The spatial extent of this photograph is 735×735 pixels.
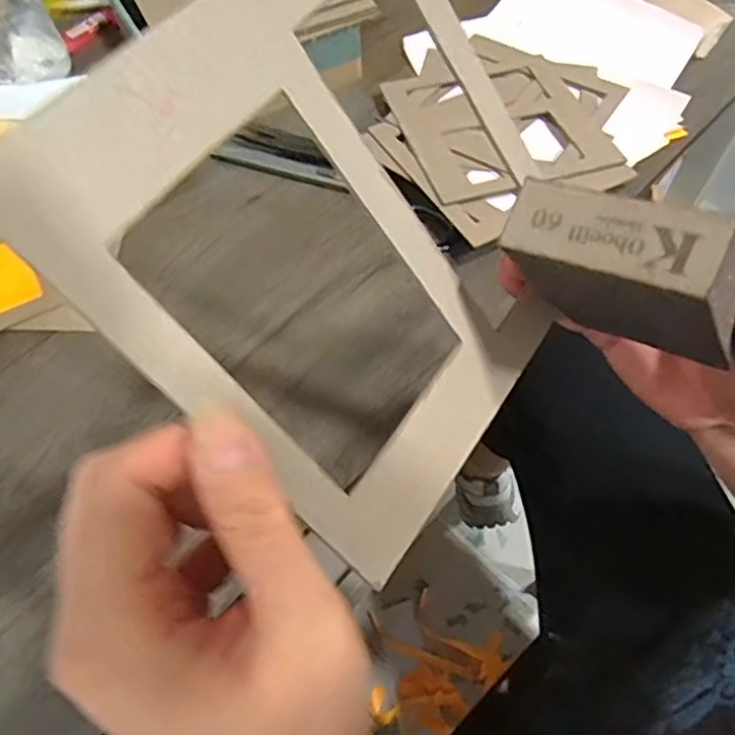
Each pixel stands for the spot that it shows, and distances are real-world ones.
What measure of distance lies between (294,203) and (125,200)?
1.367 ft

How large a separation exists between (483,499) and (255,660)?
0.804 meters

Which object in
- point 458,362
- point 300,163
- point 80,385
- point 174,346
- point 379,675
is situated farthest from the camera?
point 379,675

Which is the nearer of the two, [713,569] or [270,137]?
[713,569]

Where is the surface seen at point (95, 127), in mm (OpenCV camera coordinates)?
(-66, -59, 163)

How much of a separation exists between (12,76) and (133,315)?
593mm

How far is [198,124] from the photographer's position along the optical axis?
18.0cm

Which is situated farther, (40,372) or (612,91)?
(612,91)

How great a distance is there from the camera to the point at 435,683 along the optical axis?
103.1cm

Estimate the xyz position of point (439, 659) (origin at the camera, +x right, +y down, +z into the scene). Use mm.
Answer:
(115, 459, 1051)

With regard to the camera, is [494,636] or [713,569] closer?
[713,569]

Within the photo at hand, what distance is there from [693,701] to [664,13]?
0.612 m

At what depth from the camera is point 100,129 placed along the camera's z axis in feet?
0.539

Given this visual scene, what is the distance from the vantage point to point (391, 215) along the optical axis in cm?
21.8

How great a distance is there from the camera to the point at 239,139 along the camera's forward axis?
0.593 metres

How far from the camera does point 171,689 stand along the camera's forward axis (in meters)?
0.159

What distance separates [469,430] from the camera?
248 mm

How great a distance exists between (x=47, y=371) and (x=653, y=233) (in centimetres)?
44.8

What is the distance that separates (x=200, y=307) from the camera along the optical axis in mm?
528

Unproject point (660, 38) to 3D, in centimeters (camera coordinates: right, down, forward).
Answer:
(28.5, -32.0, 61.7)

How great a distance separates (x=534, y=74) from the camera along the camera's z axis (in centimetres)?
62.6

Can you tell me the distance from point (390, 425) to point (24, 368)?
274mm

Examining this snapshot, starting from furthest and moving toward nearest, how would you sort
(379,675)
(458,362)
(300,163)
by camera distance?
1. (379,675)
2. (300,163)
3. (458,362)
